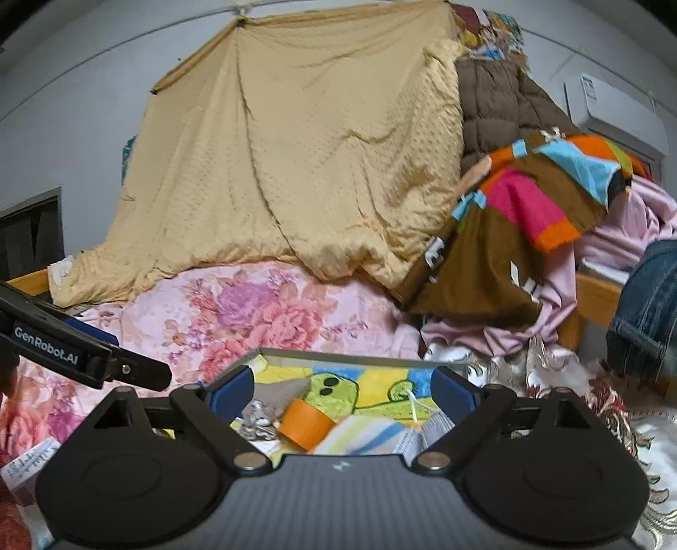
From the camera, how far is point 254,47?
913 mm

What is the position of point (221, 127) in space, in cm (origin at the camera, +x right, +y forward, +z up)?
(-39.3, 87.0, 54.7)

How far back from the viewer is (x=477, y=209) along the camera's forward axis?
48.2cm

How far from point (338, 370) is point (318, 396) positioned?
2.45 inches

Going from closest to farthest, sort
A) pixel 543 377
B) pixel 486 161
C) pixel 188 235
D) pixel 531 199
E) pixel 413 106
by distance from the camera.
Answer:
1. pixel 543 377
2. pixel 531 199
3. pixel 486 161
4. pixel 413 106
5. pixel 188 235

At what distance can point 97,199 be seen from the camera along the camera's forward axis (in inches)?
42.68

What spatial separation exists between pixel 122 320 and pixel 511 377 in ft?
2.422

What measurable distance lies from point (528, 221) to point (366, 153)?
62.2 cm

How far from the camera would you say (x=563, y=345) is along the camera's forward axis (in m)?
0.384

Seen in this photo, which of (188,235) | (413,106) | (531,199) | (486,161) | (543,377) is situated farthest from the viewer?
(188,235)

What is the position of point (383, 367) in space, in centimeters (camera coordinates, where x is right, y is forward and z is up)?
(6.1, 45.3, -10.9)

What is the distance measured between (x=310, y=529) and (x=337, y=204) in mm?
845

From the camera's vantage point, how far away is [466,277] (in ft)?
1.472

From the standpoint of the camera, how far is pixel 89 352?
103 mm

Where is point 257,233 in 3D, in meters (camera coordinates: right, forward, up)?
(-0.207, 0.736, 0.147)

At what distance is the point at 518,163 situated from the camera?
0.440 m

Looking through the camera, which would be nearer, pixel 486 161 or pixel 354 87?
pixel 486 161

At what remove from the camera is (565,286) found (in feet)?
1.206

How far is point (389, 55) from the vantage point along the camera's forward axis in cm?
89.4

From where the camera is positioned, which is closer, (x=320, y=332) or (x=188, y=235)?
(x=320, y=332)

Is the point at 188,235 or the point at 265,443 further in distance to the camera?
the point at 188,235

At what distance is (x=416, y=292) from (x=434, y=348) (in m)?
0.121

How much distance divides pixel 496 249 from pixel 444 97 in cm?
43.5
